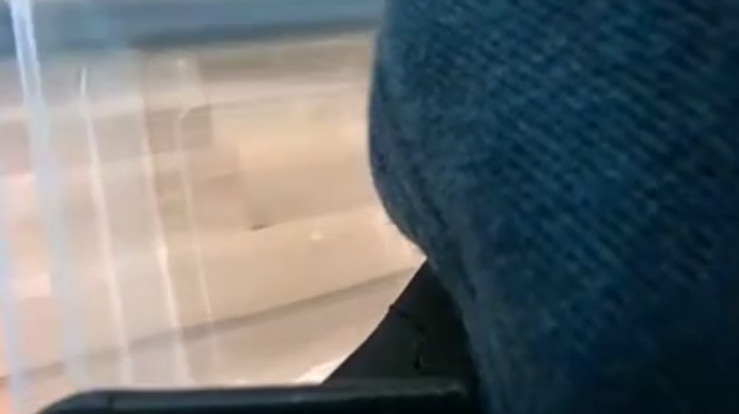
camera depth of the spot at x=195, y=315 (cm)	27.5
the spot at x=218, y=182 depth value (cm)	28.2
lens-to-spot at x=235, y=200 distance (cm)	28.3
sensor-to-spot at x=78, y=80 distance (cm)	27.2
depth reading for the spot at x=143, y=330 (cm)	27.0
